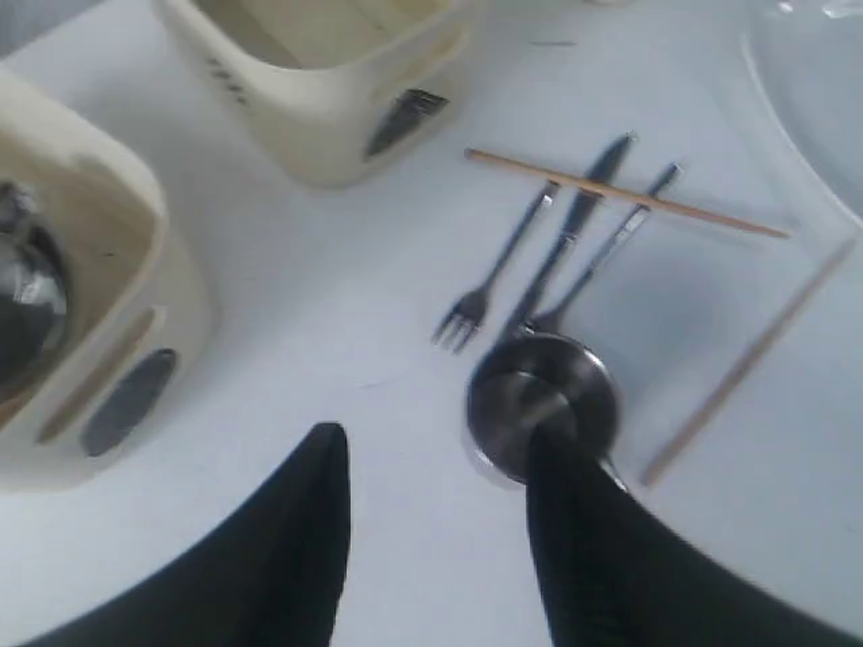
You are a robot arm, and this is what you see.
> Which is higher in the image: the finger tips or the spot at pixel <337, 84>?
the spot at pixel <337, 84>
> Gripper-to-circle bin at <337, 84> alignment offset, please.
50 mm left, 52 mm up
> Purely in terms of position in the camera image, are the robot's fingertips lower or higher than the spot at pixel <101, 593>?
higher
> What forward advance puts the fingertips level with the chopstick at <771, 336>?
308 mm
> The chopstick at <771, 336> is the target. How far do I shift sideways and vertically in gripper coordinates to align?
227 mm right, 112 mm down
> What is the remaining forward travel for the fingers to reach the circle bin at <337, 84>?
265 mm
